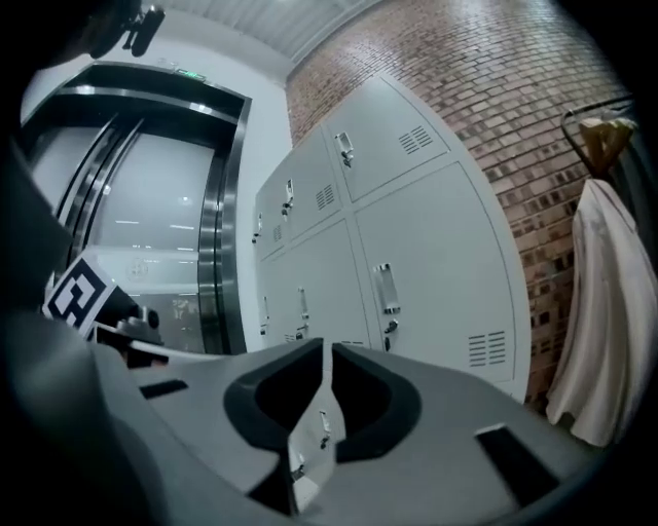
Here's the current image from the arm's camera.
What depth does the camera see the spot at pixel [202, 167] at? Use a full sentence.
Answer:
The range from the camera to the spot at pixel [202, 167] is 869 mm.
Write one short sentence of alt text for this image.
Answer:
A gripper faces a set of grey metal lockers beside a brick wall and glass doors.
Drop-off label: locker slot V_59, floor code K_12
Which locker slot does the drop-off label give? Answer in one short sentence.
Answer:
The label gives locker slot V_59.
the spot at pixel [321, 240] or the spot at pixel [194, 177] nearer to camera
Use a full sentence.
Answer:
Comparing the spot at pixel [321, 240] with the spot at pixel [194, 177], the nearer to the camera is the spot at pixel [321, 240].
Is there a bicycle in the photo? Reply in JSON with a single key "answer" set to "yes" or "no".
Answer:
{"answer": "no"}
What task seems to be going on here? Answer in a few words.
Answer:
Approaching a locker, perhaps to open it
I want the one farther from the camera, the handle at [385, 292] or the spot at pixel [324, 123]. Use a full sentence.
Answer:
Of the handle at [385, 292] and the spot at pixel [324, 123], the camera is farther from the spot at pixel [324, 123].
